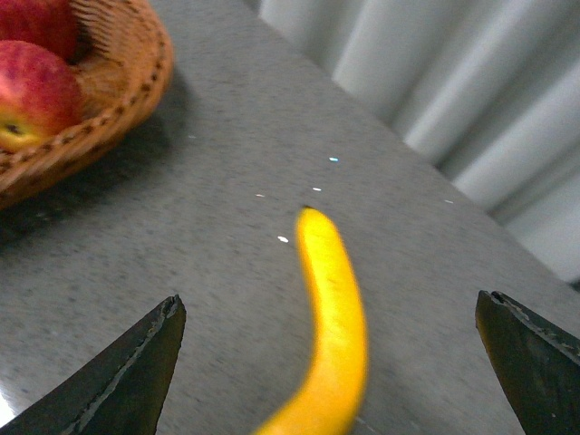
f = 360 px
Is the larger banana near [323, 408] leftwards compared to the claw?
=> No.
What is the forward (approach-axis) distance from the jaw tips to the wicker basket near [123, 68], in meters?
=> 0.273 meters.
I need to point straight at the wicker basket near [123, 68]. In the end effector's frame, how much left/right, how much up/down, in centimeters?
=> 16.0 centimeters to the left, then 2.8 centimeters up.
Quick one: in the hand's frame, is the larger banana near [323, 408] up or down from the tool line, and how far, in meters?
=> 0.125 meters down.
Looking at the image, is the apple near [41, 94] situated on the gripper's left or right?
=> Left.
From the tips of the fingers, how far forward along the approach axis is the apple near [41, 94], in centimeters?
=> 15.4 centimeters.
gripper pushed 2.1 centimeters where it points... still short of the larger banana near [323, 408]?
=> Yes.
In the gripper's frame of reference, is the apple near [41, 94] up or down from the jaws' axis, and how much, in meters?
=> 0.027 meters up.
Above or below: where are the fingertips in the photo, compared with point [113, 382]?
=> Above.
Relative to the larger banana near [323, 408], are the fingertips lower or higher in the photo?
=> Higher.
